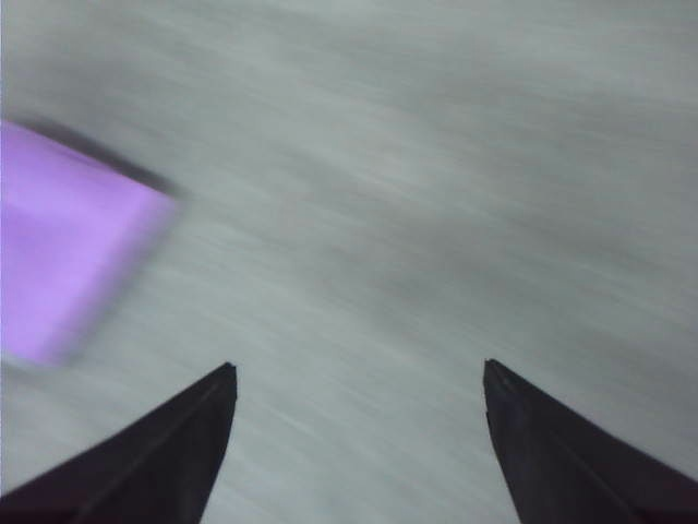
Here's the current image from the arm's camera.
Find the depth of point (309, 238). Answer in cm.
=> 25.0 centimetres
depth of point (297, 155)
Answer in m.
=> 0.259 metres
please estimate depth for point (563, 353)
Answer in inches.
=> 8.6 inches
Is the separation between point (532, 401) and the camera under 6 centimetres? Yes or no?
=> no
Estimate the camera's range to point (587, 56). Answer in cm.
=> 23.7 centimetres
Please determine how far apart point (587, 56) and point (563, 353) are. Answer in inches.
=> 5.6 inches
